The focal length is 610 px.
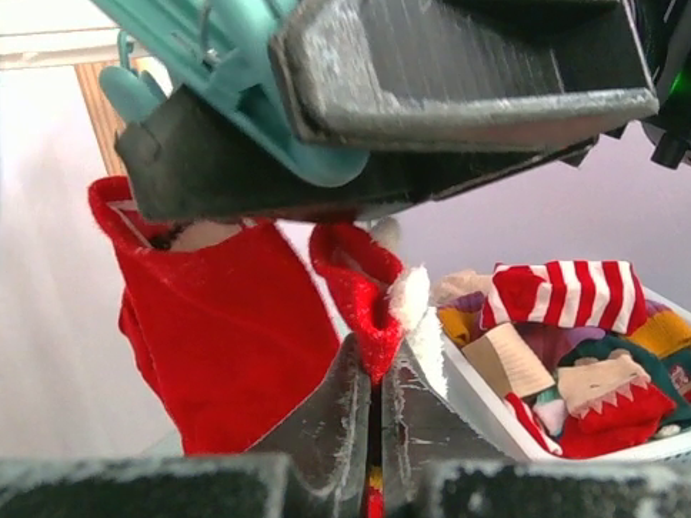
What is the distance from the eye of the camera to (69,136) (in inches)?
22.24

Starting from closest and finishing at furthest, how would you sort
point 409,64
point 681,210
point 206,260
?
point 409,64 → point 206,260 → point 681,210

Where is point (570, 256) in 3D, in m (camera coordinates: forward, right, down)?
(0.812, 0.305, -0.004)

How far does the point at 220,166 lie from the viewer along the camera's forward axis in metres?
0.112

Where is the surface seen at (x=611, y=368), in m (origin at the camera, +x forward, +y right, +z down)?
(0.563, 0.253, 0.104)

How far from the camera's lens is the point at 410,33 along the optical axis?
0.283 ft

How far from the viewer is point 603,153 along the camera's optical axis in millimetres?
744

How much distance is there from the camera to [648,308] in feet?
2.042

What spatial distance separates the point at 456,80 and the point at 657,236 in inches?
29.32

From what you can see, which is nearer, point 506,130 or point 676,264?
point 506,130

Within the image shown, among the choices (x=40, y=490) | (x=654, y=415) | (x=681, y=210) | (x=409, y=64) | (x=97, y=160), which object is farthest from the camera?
(x=681, y=210)

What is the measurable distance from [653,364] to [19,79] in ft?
2.018

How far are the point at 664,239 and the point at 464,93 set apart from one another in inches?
29.33

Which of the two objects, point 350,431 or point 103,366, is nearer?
point 350,431

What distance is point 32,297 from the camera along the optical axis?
1.836 feet

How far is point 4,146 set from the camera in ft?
1.703

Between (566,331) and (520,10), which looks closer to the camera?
(520,10)

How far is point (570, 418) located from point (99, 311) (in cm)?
46.3

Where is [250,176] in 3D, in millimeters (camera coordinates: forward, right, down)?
(116, -17, -15)

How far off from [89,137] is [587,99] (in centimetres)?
55.9

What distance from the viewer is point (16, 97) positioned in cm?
52.0

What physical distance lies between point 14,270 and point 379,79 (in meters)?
0.548

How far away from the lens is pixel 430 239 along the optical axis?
93.6cm
